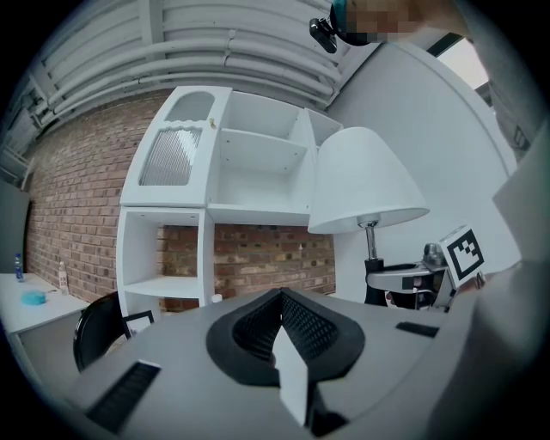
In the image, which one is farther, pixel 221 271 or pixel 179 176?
pixel 221 271

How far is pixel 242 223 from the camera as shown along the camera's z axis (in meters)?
0.610

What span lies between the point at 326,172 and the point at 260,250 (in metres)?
0.569

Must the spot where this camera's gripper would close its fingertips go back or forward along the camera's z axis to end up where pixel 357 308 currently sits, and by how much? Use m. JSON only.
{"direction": "back", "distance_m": 0.044}

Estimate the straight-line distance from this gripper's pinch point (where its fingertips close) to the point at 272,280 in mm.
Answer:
622

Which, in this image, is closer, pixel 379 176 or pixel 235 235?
pixel 379 176

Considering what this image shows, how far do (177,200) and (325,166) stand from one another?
38.1 centimetres

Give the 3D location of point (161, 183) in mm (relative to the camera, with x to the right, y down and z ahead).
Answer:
(-350, -116, 312)

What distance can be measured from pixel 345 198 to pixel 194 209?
1.226ft

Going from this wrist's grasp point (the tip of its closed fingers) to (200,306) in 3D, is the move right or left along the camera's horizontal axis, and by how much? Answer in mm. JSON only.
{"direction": "left", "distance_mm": 216}

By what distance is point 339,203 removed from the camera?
161 millimetres

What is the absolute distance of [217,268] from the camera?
1.948ft

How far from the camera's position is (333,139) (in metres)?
0.187

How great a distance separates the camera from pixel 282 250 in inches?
28.33

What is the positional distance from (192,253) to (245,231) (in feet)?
0.951

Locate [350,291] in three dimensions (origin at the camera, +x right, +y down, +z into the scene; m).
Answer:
(0.417, 0.395, 0.618)

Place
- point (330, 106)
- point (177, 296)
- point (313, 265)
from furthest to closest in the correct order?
point (330, 106) → point (313, 265) → point (177, 296)

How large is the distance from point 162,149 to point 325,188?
0.524m

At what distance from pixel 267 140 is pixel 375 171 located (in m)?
0.471

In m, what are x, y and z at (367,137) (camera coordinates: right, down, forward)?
(0.144, -0.132, 0.158)

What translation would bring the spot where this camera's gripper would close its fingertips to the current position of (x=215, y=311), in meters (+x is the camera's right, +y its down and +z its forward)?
(-0.046, 0.003, -0.043)

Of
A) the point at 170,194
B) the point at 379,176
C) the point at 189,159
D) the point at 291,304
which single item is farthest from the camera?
the point at 189,159

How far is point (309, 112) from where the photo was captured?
0.596 metres

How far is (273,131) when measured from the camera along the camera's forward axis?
73.9cm

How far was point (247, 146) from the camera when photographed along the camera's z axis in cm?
51.5

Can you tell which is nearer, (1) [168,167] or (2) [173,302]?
(1) [168,167]

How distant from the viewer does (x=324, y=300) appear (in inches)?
3.28
